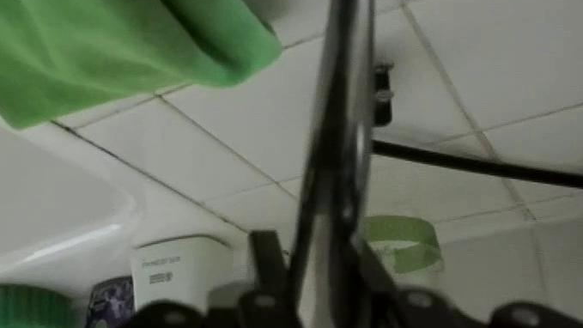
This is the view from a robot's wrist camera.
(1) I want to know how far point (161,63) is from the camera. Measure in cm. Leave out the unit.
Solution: 20.5
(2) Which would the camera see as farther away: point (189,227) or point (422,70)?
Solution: point (189,227)
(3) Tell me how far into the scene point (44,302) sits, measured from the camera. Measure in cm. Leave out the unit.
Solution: 54.1
